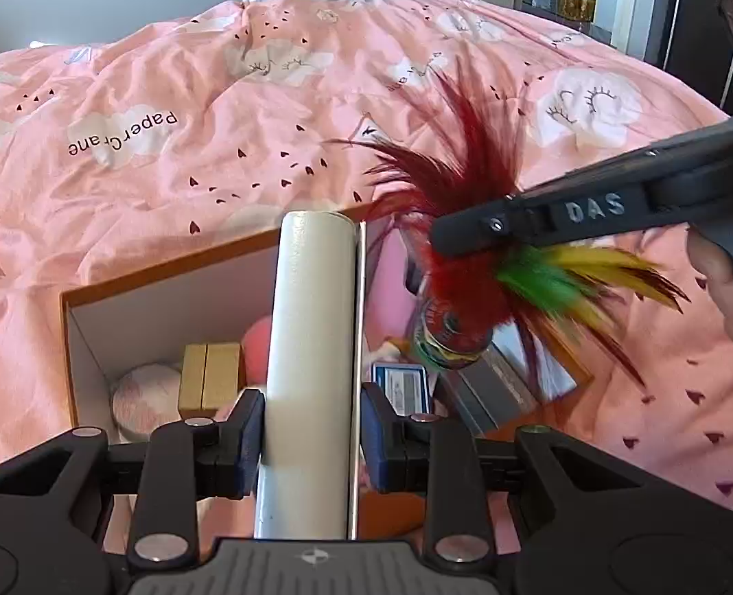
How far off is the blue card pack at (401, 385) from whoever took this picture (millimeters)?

Roughly 340 mm from the viewpoint.

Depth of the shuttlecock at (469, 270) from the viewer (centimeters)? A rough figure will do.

Looks like 22 cm.

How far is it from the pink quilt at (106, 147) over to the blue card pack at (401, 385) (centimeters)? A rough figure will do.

Estimated: 55 cm.

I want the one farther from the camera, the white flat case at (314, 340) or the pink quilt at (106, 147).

The pink quilt sits farther back.

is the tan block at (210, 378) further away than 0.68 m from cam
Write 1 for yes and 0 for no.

0

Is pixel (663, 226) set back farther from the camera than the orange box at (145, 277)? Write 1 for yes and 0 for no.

0

